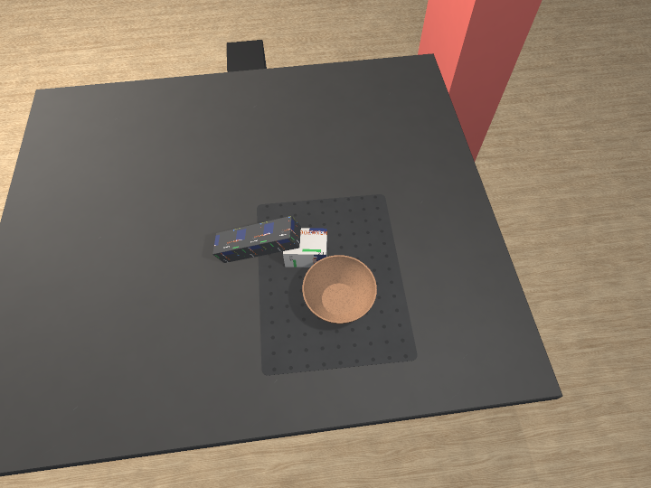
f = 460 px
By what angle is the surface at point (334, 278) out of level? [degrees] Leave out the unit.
45
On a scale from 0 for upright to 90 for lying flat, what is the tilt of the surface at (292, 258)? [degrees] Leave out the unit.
2
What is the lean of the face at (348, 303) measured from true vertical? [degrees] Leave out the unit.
90
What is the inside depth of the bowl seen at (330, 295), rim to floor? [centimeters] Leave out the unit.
5
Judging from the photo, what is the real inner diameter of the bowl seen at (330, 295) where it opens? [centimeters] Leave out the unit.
13
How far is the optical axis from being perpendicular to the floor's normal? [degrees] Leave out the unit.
60
